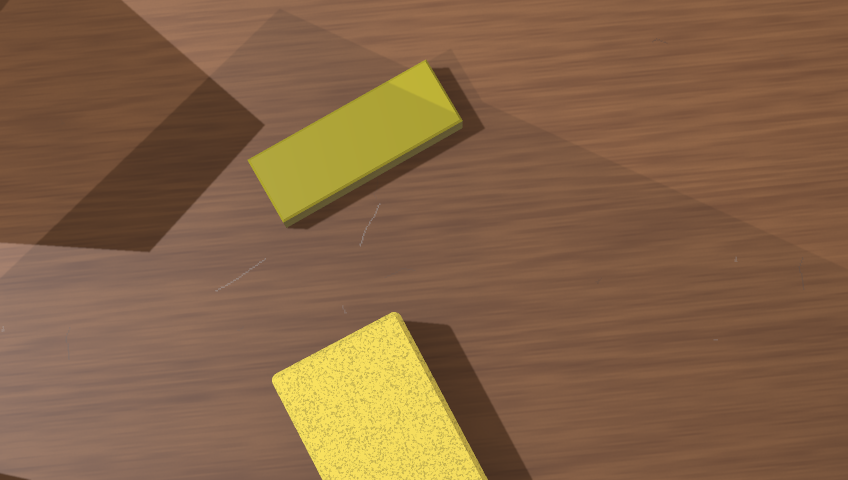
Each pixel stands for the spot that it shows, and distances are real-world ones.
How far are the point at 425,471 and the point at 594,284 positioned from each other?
4.28 inches

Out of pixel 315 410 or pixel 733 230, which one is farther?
pixel 733 230

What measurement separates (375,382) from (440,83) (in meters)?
0.127

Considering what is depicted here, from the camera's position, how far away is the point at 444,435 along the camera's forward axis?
621mm

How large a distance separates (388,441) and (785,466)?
0.537 ft

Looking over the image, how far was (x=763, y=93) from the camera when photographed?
0.674m

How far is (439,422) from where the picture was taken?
2.038 ft

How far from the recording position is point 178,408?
25.84 inches

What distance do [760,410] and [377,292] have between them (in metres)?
0.163

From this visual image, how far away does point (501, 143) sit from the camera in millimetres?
672

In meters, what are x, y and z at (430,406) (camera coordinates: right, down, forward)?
(0.003, 0.064, 0.622)

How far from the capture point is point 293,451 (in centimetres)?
65.4

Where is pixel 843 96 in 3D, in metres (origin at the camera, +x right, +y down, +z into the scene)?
(0.176, -0.060, 0.674)

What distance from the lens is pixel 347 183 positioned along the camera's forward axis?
654mm

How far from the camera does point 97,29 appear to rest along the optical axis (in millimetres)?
680

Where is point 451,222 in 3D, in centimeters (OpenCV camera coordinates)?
(1.1, -0.7, 66.7)

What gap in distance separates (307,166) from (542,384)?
0.131 m

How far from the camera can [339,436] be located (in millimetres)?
621

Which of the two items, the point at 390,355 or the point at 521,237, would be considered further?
the point at 521,237

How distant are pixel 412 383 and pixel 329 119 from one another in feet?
0.378
